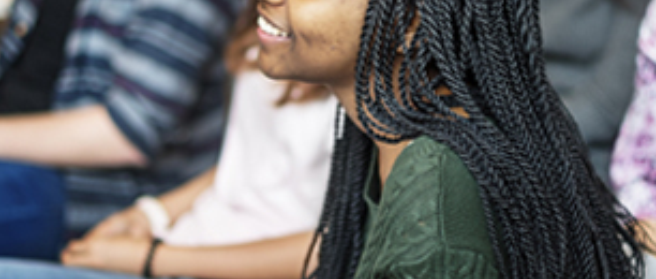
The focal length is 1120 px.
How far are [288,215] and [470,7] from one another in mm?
654

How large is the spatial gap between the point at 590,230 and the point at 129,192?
1.03 metres

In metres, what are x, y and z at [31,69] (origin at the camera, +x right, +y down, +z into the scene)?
(-0.51, -0.12, 1.91)

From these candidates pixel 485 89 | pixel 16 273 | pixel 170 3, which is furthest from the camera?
pixel 170 3

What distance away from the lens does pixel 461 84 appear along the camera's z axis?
895 mm

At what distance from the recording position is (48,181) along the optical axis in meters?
1.76

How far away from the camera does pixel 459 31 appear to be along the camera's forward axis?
0.90 m

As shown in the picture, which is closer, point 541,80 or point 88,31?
point 541,80

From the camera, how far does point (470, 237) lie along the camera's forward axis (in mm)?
850

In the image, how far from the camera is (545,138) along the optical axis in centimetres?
92

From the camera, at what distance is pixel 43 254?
173 cm

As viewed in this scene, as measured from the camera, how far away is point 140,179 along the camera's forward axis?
1.81 meters

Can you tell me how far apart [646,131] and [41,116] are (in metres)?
0.91

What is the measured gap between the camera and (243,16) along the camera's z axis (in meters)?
1.66

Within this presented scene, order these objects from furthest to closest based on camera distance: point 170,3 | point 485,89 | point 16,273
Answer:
1. point 170,3
2. point 16,273
3. point 485,89

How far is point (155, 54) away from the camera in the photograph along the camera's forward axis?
1.69m

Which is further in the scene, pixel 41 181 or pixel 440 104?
pixel 41 181

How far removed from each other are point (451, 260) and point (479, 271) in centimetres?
3

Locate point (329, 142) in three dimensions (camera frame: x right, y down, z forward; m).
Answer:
(0.00, 0.00, 1.44)

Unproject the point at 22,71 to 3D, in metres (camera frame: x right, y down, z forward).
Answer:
(-0.53, -0.12, 1.92)

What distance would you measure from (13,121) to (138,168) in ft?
0.68

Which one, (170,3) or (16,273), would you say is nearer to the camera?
(16,273)

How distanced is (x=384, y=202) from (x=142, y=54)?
0.87 metres
